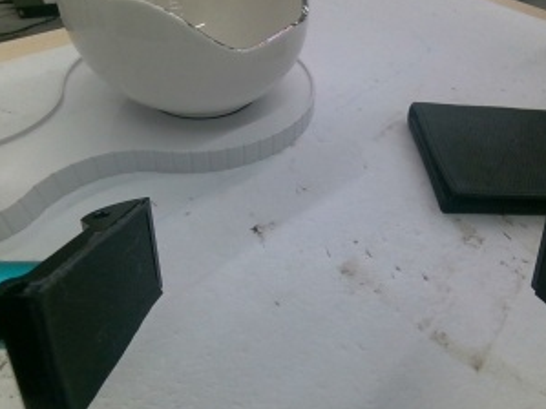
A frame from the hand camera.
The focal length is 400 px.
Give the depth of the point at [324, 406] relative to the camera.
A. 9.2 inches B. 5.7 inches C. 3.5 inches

B

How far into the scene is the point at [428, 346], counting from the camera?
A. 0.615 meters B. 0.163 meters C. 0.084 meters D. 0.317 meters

B

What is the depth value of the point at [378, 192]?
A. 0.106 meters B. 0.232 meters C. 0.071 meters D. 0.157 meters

B

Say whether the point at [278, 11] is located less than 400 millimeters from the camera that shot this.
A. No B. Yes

B

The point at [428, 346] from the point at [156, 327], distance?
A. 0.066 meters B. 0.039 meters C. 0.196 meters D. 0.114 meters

D

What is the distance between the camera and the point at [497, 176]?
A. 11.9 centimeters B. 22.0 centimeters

B

